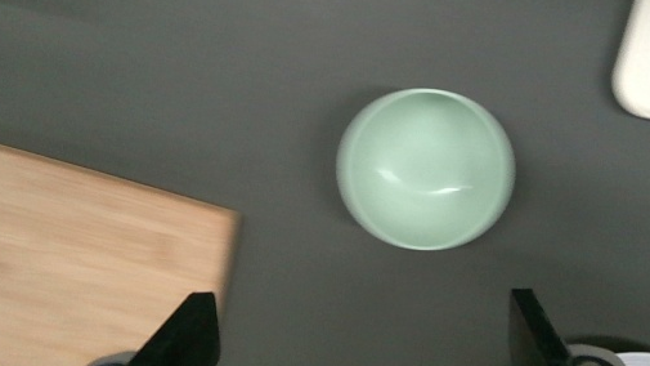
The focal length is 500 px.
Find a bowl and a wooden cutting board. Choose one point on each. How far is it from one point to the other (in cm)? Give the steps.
Bowl: at (425, 166), depth ~ 45.0 cm
Wooden cutting board: at (90, 254), depth ~ 48.0 cm
Gap across the image ~ 33.4 cm
Depth gap = 48.0 - 45.0 = 3.0 cm
Total distance = sqrt(gap across the image**2 + depth gap**2) = sqrt(33.4**2 + 3.0**2) = 33.5 cm
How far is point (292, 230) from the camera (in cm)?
47.9
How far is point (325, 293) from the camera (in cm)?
49.0
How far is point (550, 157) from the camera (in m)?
0.453
